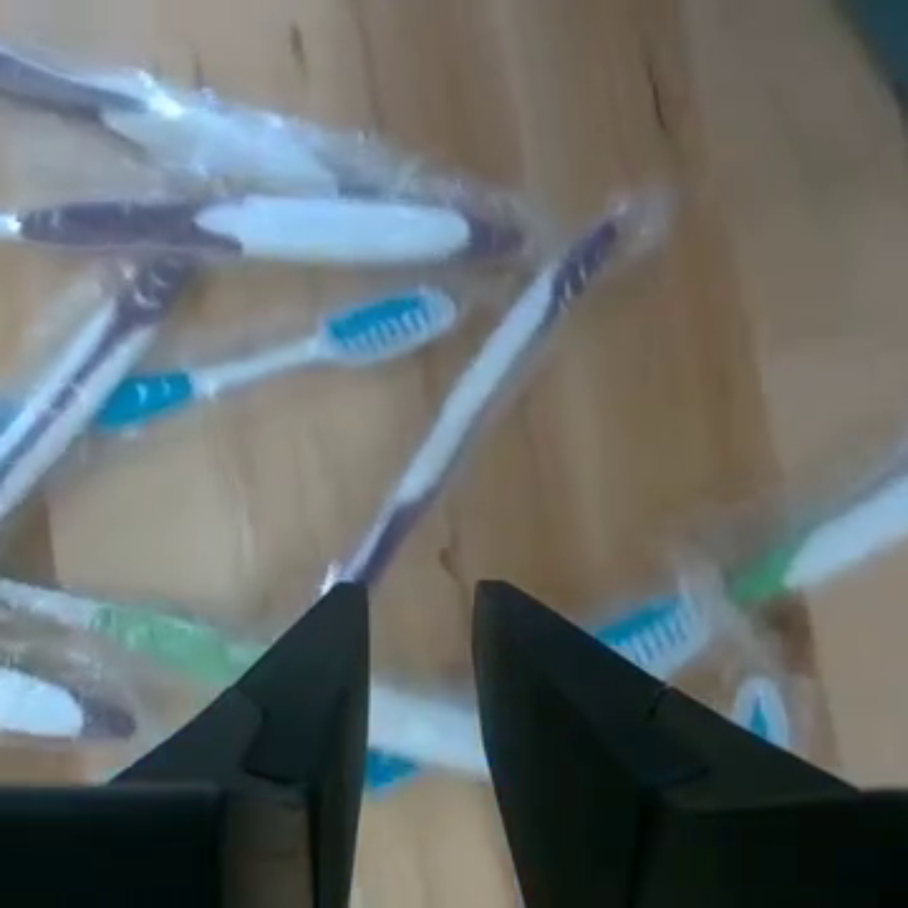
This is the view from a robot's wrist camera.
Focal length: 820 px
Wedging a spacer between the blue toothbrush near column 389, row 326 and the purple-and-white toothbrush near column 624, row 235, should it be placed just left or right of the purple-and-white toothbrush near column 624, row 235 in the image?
left
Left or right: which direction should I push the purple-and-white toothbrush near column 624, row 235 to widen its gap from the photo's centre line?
right
